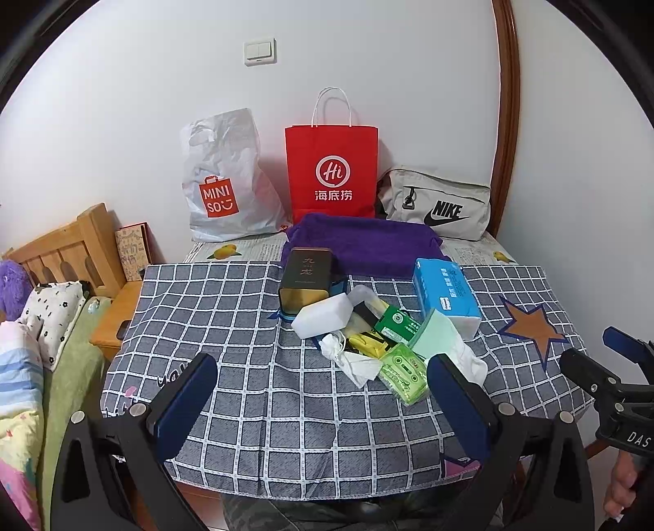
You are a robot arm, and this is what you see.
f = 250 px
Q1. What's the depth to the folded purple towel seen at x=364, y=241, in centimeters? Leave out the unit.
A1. 60.3

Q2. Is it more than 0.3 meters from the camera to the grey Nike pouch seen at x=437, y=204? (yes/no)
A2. Yes

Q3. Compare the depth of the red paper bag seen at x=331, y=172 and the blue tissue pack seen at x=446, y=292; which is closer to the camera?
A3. blue tissue pack

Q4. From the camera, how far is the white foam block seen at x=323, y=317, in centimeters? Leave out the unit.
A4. 34.2

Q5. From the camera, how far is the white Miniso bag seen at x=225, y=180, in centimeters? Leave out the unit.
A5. 49.5

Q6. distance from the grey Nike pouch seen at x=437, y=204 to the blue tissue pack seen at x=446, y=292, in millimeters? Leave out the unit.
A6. 342

